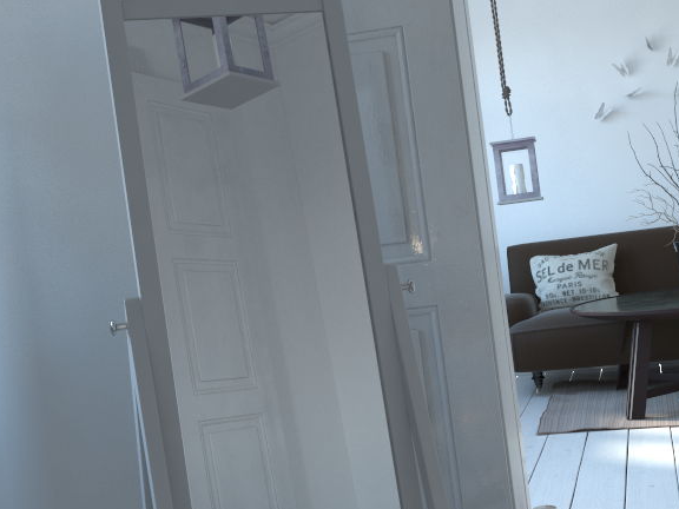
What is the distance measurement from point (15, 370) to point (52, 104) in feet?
2.64

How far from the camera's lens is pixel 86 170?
305 cm

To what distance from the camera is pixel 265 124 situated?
6.77 ft

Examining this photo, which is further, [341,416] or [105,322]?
[105,322]

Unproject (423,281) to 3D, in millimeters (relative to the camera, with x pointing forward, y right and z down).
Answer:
(2667, 215, 67)

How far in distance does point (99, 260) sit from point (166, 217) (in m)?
1.13

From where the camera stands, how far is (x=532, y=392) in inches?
233

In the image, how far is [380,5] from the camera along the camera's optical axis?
2.67 meters

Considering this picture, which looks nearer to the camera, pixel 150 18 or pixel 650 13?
pixel 150 18

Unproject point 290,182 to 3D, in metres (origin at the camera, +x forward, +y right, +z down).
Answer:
(2.07, -0.10, -0.14)

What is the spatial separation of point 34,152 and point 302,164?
1.31m

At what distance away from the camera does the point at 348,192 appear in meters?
2.10

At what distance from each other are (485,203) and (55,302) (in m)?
1.29

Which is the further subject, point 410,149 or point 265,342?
point 410,149

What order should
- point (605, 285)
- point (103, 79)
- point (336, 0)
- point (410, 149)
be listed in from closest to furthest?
point (336, 0), point (410, 149), point (103, 79), point (605, 285)

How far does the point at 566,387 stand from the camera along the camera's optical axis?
5.83 metres

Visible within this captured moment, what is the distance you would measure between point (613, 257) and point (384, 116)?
150 inches

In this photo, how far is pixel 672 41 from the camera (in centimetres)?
636

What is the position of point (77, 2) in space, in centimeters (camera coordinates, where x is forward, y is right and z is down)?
(303, -76, -73)

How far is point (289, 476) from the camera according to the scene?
199 centimetres

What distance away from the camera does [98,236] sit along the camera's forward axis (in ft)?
9.98

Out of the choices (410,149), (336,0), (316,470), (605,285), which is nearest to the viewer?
(316,470)

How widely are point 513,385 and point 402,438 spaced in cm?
99
